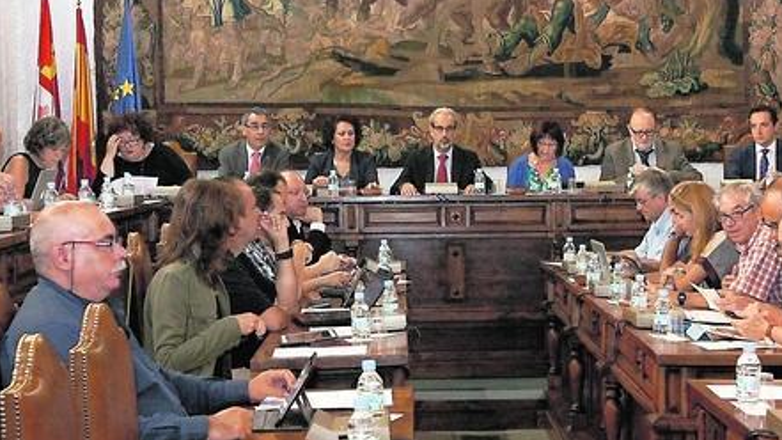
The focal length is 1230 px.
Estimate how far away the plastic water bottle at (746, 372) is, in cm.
361.7
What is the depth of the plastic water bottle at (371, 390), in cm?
333.4
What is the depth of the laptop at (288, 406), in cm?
351.0
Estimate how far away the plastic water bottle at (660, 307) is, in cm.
486.7
